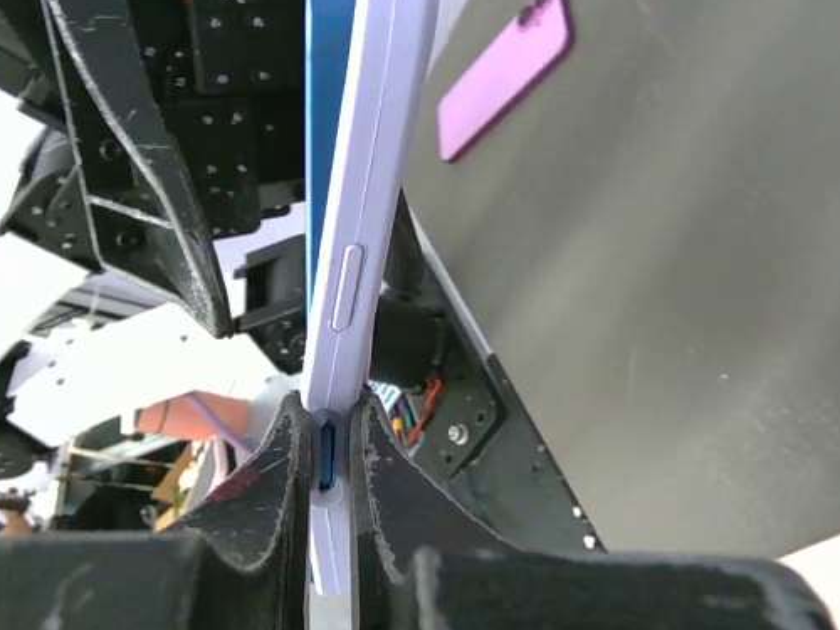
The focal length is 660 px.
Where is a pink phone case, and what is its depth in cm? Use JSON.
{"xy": [535, 39], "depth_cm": 47.3}
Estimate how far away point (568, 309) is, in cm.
38.9
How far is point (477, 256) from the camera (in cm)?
48.6
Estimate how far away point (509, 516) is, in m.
0.388
